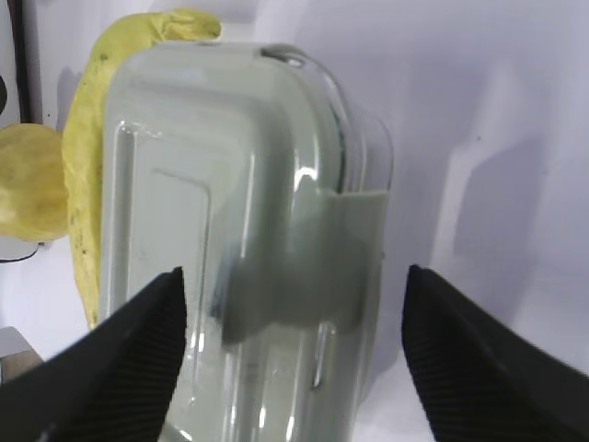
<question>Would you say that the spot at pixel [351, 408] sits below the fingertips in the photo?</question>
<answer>yes</answer>
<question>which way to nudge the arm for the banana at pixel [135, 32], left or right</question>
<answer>left</answer>
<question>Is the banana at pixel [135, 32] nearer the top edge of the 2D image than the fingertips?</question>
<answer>yes</answer>
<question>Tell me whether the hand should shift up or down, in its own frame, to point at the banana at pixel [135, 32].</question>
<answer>up</answer>
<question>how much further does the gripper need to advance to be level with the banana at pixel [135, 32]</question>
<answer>11.2 centimetres</answer>
